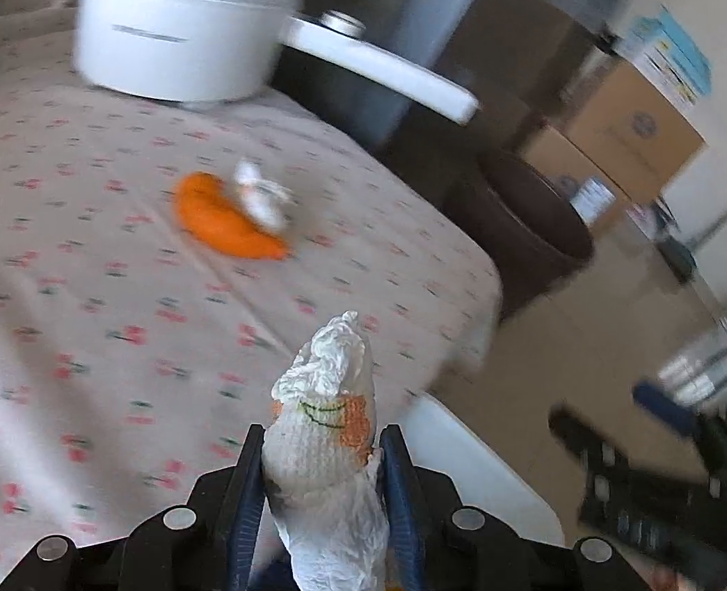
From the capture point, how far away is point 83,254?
209 mm

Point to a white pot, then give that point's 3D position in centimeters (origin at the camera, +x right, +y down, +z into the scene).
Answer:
(189, 11), at (-13.3, -23.5, 27.1)

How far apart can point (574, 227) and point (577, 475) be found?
471 millimetres

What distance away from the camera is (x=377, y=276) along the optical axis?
0.305 metres

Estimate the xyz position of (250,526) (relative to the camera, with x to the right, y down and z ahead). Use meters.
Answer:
(-0.024, 0.050, 0.081)

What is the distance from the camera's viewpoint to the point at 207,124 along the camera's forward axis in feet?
1.137

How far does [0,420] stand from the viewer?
13.6cm

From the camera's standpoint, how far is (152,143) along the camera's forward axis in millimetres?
301

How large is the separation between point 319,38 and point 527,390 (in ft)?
2.333

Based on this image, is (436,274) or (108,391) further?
(436,274)

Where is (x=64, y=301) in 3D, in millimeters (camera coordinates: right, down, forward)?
(-156, 0, 186)

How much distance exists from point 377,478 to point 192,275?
0.180 m

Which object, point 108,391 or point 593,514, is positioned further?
point 108,391

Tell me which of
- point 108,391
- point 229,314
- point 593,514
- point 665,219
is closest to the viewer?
point 593,514

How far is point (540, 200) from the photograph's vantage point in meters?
0.715

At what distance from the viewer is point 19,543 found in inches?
4.42

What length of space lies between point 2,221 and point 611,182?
125.7 cm

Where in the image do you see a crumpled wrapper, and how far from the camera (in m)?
(328, 455), 0.098 m

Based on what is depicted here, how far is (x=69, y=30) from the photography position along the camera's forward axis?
14.02 inches
